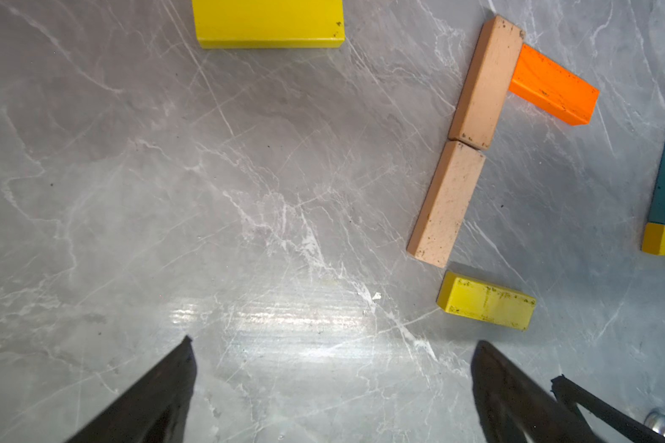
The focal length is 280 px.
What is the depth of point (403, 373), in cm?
24.1
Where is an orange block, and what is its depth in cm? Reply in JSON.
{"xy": [543, 82], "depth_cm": 22.4}
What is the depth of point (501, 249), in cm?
25.1
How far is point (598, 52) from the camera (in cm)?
25.3
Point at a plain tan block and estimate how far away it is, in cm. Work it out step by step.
Location: (459, 168)
Opposite edges: (425, 261), (467, 145)
Apparent size = √((467 - 425)² + (261 - 145)²) = 123 px
True size ≈ 8.8 cm
Distance from the camera = focal length × true size / apparent size = 280 × 8.8 / 123 = 20.0 cm
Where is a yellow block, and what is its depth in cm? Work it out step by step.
Location: (242, 15)
Opposite edges: (194, 15), (343, 15)
Apparent size = 343 - 194 = 149 px
True size ≈ 8.8 cm
Distance from the camera = focal length × true size / apparent size = 280 × 8.8 / 149 = 16.5 cm
